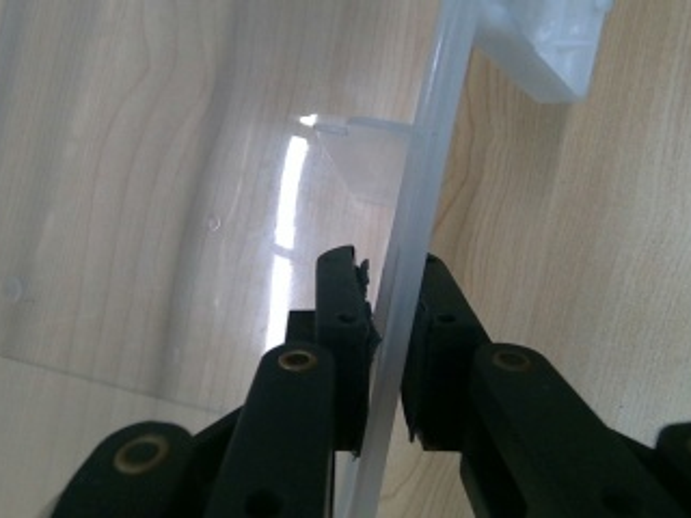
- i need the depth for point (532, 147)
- 17.2 cm.
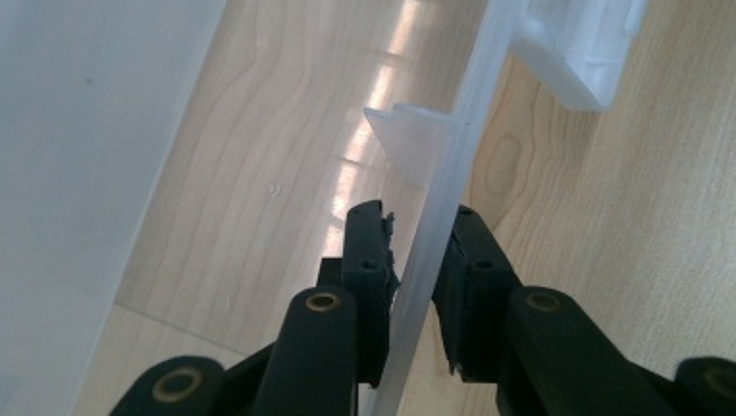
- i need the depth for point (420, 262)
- 8.5 cm.
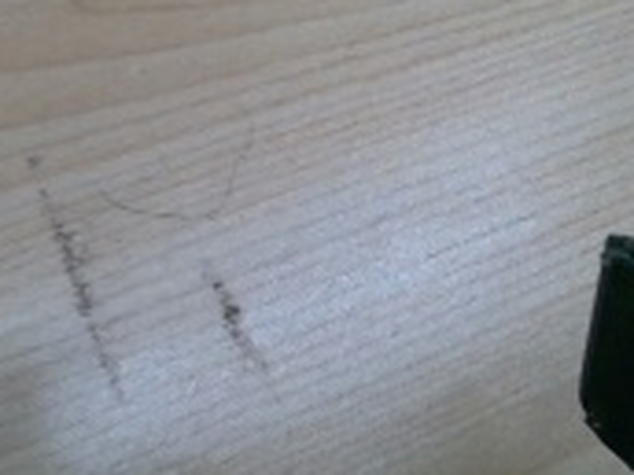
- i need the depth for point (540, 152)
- 14.3 cm.
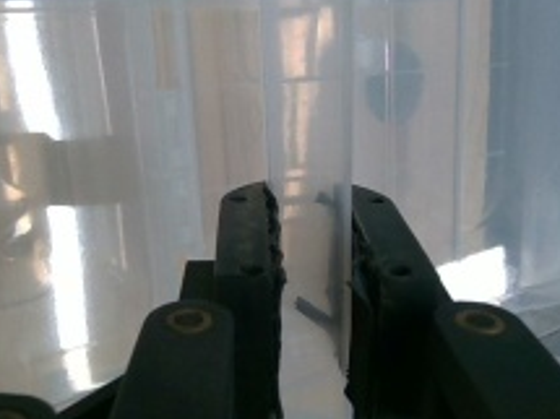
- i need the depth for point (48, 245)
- 23.9 cm.
